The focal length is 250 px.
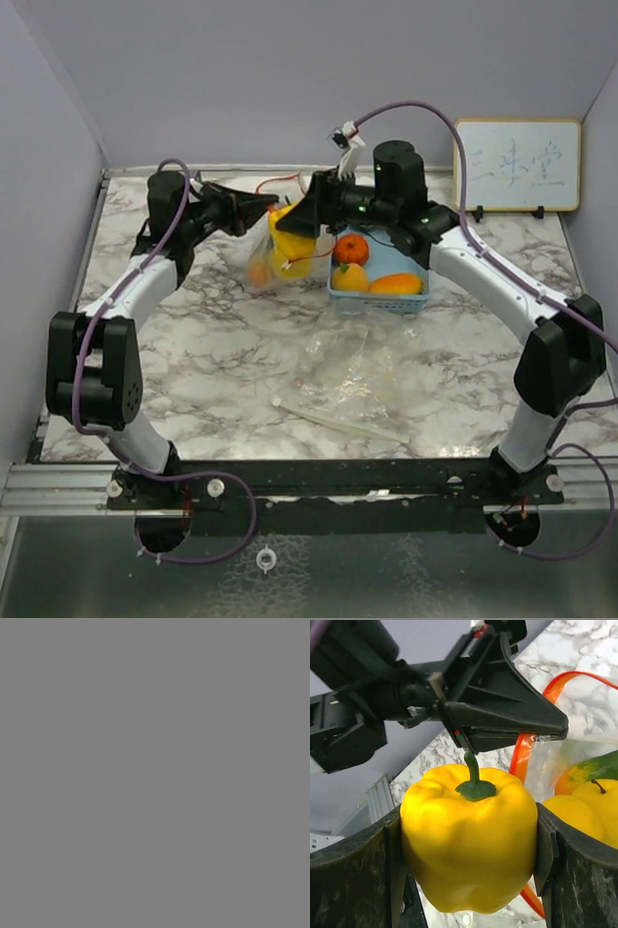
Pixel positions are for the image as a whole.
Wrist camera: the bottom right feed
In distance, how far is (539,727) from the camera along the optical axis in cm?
16.9

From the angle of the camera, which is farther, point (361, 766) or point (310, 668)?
point (361, 766)

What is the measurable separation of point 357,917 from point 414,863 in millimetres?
34

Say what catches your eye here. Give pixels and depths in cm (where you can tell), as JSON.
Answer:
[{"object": "yellow fruit", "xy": [589, 811]}, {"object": "clear zip-top bag", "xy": [597, 762]}, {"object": "yellow bell pepper", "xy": [470, 835], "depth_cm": 9.9}]

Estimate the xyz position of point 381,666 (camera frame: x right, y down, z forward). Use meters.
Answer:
(-0.069, -0.090, 0.217)

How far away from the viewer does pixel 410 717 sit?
256 millimetres

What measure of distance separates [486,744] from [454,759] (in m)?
0.406

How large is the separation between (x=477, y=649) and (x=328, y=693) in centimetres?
18.1

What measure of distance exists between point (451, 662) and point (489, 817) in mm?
150

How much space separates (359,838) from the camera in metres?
0.093

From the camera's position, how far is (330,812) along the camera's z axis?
79.6cm

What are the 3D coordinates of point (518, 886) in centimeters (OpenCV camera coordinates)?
(2.5, 5.1, 11.2)

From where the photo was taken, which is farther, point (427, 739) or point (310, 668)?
point (427, 739)

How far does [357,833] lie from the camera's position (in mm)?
99

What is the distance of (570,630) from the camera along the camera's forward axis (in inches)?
21.44

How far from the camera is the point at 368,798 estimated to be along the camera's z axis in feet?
2.570

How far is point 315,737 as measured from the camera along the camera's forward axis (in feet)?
0.834

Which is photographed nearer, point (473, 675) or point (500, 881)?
point (500, 881)
